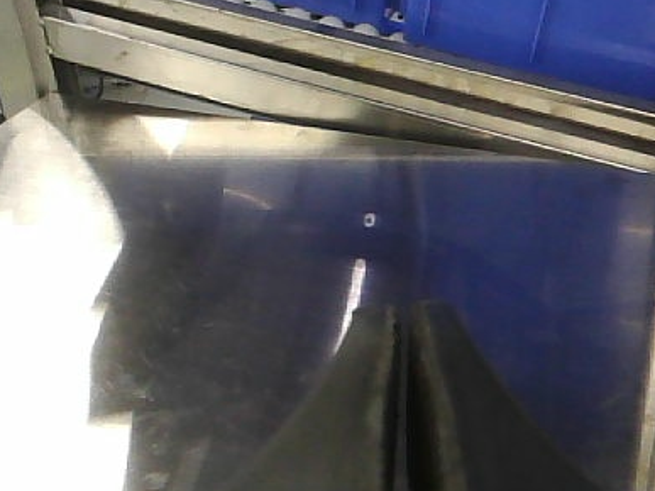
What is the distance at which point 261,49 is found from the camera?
75.4 cm

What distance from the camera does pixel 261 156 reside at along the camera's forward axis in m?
0.678

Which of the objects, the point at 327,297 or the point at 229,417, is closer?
the point at 229,417

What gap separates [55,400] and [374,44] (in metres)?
0.398

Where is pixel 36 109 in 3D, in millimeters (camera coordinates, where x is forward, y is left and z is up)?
(768, 258, 123)

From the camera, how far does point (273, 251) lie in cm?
57.7

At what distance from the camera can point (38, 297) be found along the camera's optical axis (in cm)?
55.3

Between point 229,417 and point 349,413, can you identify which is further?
point 229,417

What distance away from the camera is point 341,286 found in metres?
0.543

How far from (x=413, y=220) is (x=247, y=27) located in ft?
0.876

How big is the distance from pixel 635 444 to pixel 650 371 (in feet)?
0.178

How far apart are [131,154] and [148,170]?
0.031m

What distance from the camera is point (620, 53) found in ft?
2.243

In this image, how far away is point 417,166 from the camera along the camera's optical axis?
0.657 metres

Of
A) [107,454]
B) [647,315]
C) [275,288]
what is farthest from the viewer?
[275,288]

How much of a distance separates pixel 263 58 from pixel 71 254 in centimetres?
25.4

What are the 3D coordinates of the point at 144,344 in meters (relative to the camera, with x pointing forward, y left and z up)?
(0.512, 0.106, -0.057)

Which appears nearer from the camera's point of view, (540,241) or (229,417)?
(229,417)

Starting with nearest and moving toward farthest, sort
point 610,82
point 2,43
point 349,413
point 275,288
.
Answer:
point 349,413 → point 275,288 → point 610,82 → point 2,43

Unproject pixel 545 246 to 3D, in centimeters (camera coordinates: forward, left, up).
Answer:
(56.7, -14.9, -0.1)

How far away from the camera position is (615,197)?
608 millimetres

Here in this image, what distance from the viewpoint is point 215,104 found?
2.519 feet

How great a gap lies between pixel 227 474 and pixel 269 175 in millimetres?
277
